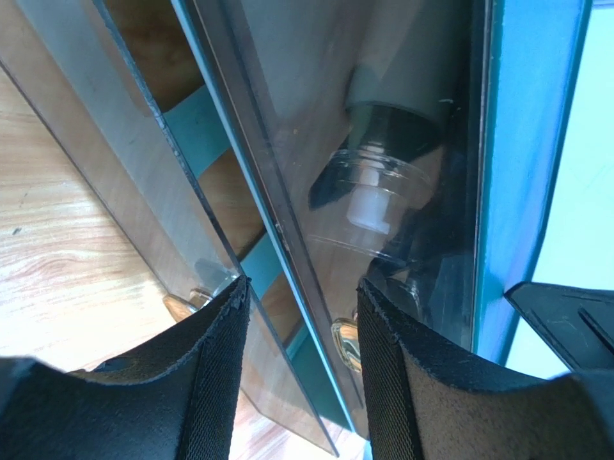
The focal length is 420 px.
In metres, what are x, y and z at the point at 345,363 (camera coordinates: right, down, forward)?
(0.021, 0.075, 0.230)

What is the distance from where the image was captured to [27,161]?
160 millimetres

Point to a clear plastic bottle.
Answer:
(369,192)

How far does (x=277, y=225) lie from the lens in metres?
0.17

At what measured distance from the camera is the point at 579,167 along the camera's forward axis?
1.580 feet

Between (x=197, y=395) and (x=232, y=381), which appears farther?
(x=232, y=381)

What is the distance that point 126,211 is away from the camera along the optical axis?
0.20 meters

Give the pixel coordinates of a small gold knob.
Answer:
(346, 341)

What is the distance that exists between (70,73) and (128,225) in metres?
0.07

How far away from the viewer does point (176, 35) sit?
0.660 feet

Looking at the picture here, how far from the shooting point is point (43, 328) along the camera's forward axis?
0.18 meters

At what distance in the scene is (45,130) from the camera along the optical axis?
163mm

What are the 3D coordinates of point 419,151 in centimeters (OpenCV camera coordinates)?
(4.1, -2.9, 15.3)

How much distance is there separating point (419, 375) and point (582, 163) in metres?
0.52

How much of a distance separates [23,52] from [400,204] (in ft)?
0.49

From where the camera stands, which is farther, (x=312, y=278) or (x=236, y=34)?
(x=312, y=278)

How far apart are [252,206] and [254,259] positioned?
37 mm

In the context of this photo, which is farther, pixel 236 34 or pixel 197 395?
pixel 236 34

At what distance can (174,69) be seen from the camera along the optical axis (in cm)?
20.4
